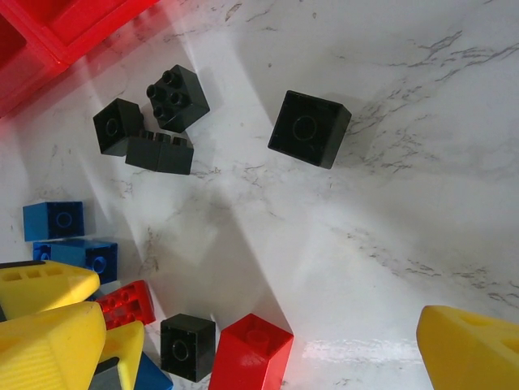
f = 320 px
**Does hugging the left side of the frame give less or more clearance from the blue brick seen at (47, 219) than hugging the right side?**
less

**Would you be wrong to say the blue brick seen at (47, 219) is in neither the centre nor the right of the picture?**
no

**If they were exactly equal in size, which would fill less of the frame: the blue brick seen at (47, 219) or the red lego seen at (253, 353)?**
the blue brick

